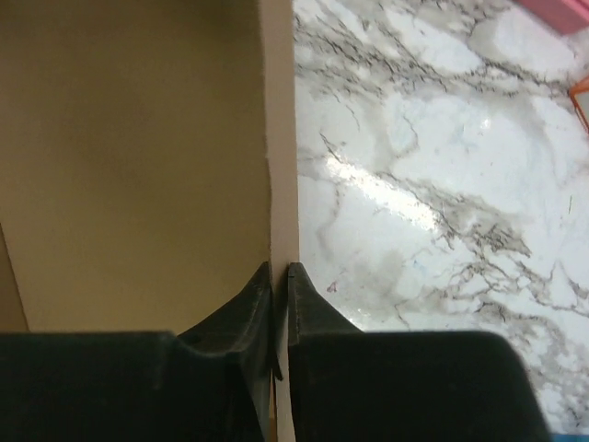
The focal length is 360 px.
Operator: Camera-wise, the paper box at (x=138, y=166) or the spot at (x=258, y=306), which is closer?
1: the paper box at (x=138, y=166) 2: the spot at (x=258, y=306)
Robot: 2
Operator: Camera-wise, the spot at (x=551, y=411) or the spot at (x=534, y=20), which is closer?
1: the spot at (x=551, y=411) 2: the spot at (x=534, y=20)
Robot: 2
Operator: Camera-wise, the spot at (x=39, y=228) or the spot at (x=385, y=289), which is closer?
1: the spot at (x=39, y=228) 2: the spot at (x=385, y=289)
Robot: 1
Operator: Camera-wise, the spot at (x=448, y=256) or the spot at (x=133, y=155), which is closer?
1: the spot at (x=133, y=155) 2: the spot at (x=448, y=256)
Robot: 1
